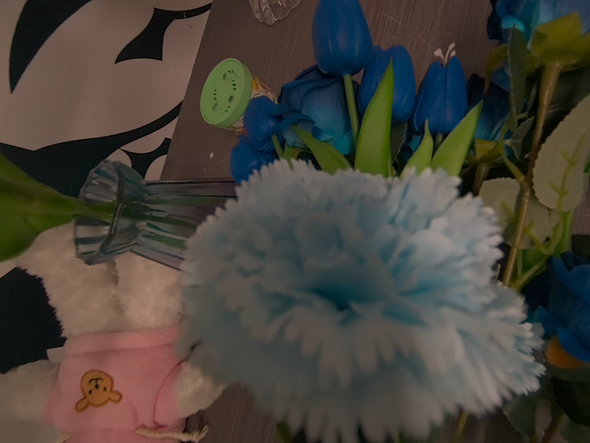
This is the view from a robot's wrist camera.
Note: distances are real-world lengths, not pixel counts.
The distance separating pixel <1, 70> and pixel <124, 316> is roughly 0.282 m.
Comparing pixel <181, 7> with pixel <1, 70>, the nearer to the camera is pixel <1, 70>.
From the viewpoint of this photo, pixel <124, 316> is 0.307 m away.
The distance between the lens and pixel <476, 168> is 0.147 m.
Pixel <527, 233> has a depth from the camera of 0.129 m.
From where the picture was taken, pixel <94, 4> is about 0.379 m away.
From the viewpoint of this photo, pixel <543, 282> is 0.129 m away.
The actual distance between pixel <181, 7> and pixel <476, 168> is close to 0.486 m.
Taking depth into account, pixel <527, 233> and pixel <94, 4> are 0.511 m apart.
